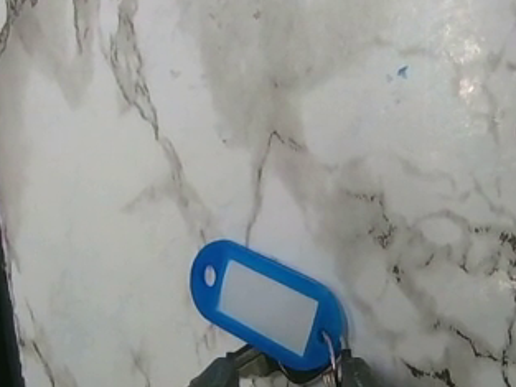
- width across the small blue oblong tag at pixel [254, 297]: 23 mm
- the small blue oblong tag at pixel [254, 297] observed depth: 163 mm
